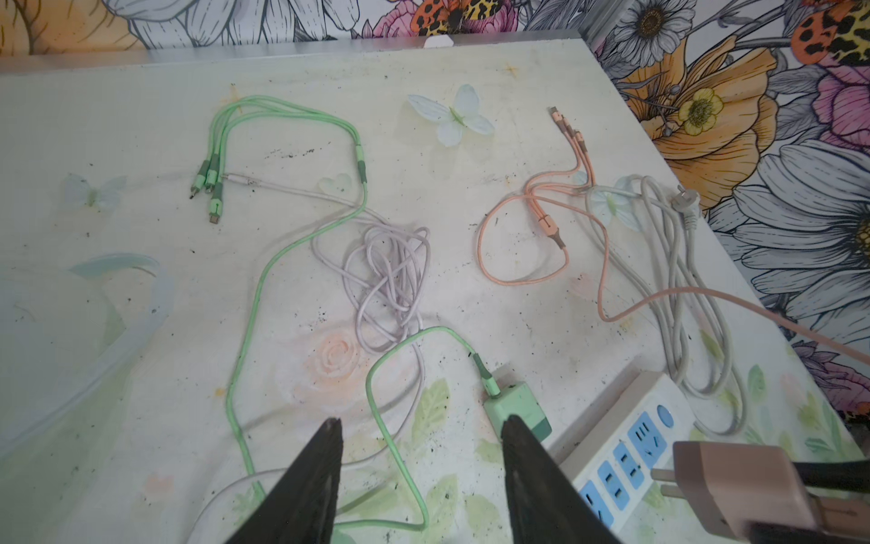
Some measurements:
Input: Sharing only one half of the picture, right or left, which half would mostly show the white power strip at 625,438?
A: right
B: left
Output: A
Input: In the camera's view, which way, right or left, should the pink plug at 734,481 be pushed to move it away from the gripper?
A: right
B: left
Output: A
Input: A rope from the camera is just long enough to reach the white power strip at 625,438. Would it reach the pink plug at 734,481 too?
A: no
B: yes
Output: B
